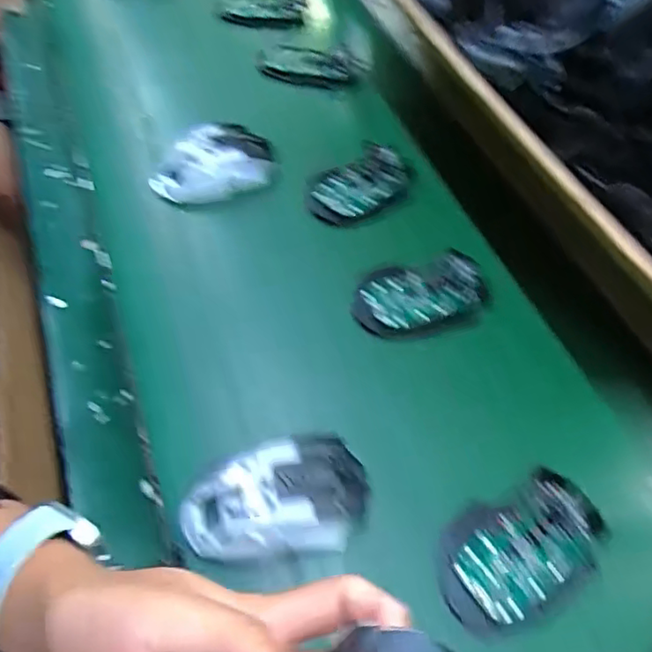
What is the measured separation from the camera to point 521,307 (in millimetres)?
551

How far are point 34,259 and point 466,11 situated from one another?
0.482 meters

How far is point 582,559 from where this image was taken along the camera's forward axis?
37.9 centimetres

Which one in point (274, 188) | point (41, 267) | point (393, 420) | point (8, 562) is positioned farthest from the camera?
point (393, 420)

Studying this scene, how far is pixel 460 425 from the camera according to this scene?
0.603 meters

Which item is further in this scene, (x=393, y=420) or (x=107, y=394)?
(x=393, y=420)

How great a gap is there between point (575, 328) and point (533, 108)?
0.654 feet

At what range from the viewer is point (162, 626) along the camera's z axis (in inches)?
8.36

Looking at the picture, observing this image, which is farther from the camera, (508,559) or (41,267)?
(41,267)

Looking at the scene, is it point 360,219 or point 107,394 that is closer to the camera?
point 107,394

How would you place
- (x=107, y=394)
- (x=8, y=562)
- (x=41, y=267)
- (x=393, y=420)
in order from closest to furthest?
(x=8, y=562), (x=107, y=394), (x=41, y=267), (x=393, y=420)

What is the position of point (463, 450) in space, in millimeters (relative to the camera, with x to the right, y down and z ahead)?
(138, 125, 606)

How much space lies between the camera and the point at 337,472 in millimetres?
387

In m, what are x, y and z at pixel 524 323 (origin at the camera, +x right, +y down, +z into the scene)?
(0.184, -0.002, 0.557)

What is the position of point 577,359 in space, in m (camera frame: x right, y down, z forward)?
(0.236, 0.032, 0.567)

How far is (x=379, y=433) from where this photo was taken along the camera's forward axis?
614 mm

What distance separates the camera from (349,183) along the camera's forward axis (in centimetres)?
57.8

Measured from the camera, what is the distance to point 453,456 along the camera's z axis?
606mm

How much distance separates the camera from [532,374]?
57.7cm

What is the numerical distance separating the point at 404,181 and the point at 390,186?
1.5 centimetres

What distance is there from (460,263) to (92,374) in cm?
30.2

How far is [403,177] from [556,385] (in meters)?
0.247
